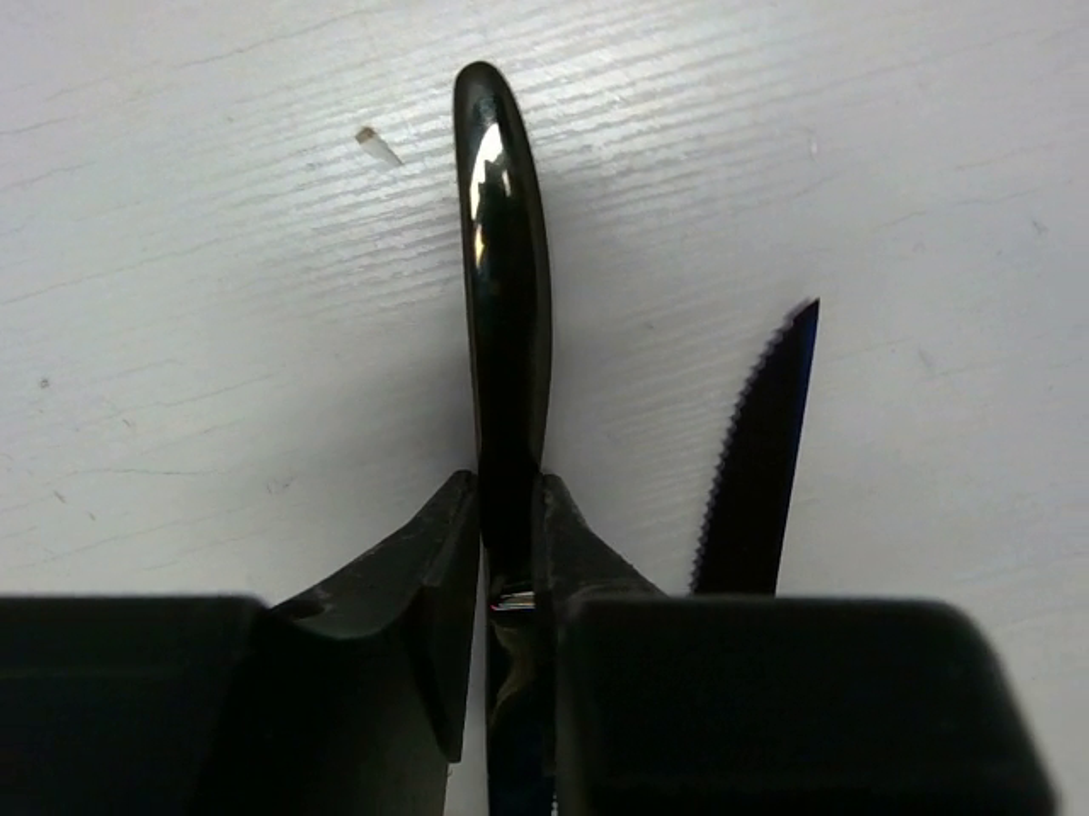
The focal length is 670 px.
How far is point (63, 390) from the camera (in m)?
0.141
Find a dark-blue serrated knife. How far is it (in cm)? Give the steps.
Position in the image: (758, 459)
Endpoints: (723, 440), (797, 453)
Apparent size = sqrt((797 - 723)**2 + (453 - 440)**2) = 75 px
Physical size ~ 1.7 cm
Depth = focal length * physical size / apparent size = 670 * 1.7 / 75 = 15.2 cm
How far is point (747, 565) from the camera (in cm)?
15.4
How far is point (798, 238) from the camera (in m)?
0.134
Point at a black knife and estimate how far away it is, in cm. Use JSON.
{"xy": [506, 255], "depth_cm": 12.7}
